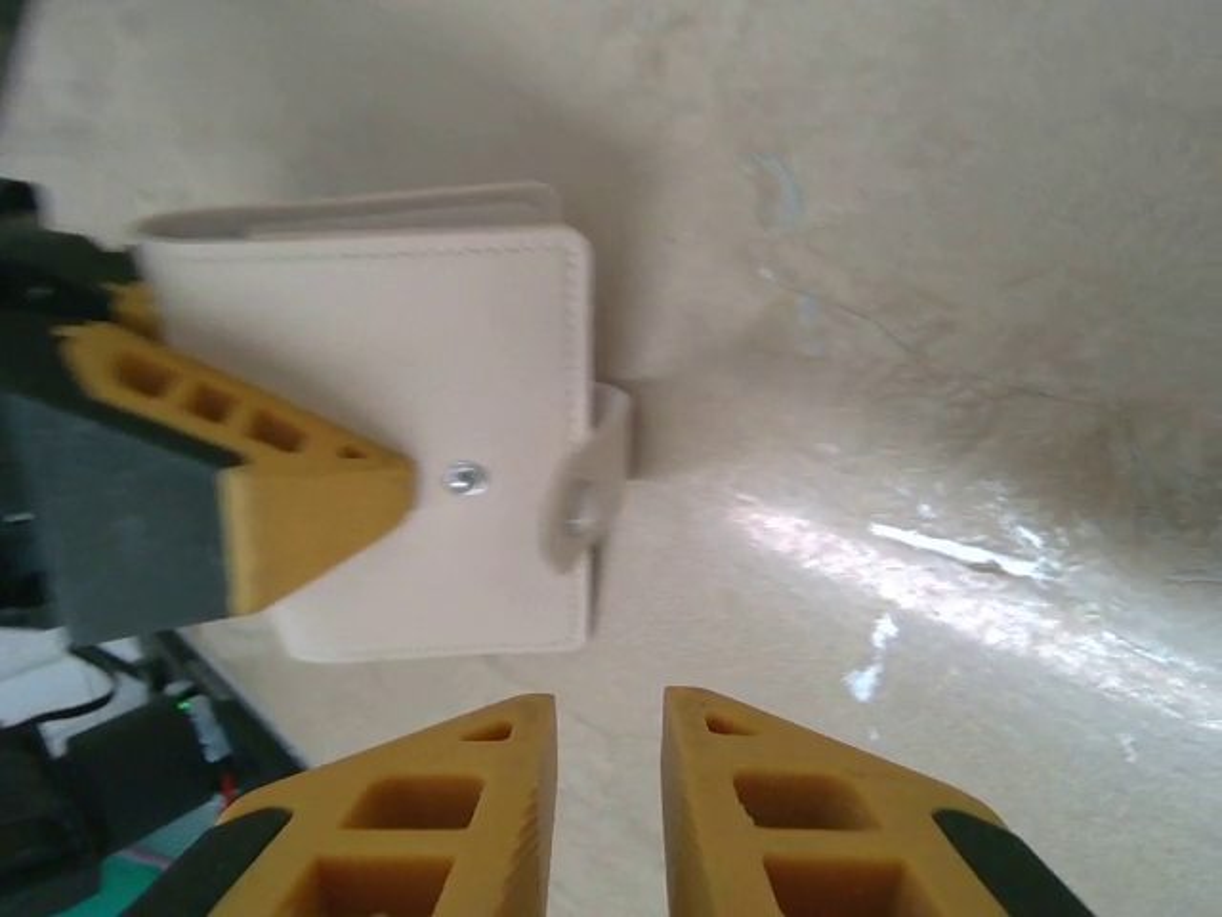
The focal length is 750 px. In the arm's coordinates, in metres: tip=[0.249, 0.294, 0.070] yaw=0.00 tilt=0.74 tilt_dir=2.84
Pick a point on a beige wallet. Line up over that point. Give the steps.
Beige wallet: at (422, 319)
Going straight down, the gripper lands at: (829, 572)
Error right in the image ≈ -0.062 m
Error up in the image ≈ 0.045 m
Image right, in the arm's axes = (cos(yaw), sin(yaw)) = (cos(0.00), sin(0.00)) = (1.000, 0.000)
Image up, in the arm's axes = (-sin(yaw), cos(yaw)) = (0.000, 1.000)
Move = error right × image right + error up × image up = -0.062 × (1.000, 0.000) + 0.045 × (0.000, 1.000) = (-0.062, 0.045) m
Goal = tip + move = (0.249, 0.294) + (-0.062, 0.045) = (0.187, 0.339) m
Distance to move = √((-0.062)² + 0.045²) = 0.077 m
Lined up to begin with (within 0.02 m)? 0.077 ≥ 0.02, so no
